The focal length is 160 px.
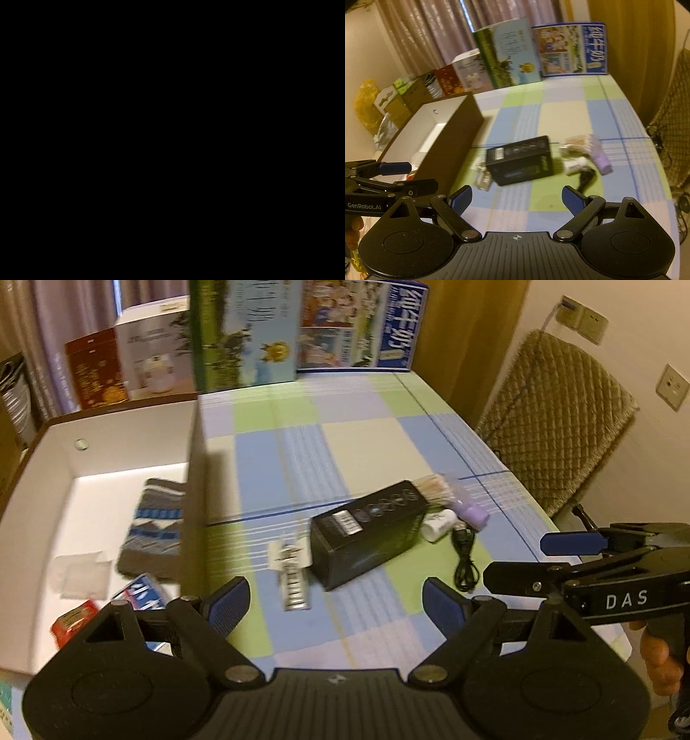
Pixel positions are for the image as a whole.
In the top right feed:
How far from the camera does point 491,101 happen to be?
0.605 metres

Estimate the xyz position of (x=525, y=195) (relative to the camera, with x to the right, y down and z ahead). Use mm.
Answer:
(18, 95, 323)

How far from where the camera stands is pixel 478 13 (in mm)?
1019

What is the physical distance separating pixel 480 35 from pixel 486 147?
409 millimetres

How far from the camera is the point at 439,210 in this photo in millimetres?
74

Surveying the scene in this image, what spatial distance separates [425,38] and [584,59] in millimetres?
1574

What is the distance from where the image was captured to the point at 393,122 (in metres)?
1.000

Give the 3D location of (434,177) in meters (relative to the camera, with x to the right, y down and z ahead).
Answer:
(-0.182, 0.064, 0.322)

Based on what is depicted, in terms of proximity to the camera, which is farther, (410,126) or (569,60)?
(569,60)

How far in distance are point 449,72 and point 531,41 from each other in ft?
1.255

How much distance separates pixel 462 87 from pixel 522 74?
0.289m

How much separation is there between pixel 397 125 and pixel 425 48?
0.883 m

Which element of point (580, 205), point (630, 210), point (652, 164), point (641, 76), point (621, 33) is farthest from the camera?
point (641, 76)

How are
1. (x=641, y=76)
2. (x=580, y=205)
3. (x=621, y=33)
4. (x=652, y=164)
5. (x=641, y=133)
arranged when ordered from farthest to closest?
1. (x=641, y=76)
2. (x=621, y=33)
3. (x=641, y=133)
4. (x=652, y=164)
5. (x=580, y=205)

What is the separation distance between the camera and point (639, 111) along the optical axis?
743 mm

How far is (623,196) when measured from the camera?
25.6 cm

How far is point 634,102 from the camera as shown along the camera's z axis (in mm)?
710

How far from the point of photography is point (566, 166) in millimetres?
314

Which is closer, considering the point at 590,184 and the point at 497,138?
the point at 590,184

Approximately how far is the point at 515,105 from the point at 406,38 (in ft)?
5.907

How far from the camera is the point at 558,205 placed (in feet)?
0.948

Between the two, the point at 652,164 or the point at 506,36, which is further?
the point at 506,36

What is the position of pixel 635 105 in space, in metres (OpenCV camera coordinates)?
(0.679, -0.249, 0.725)
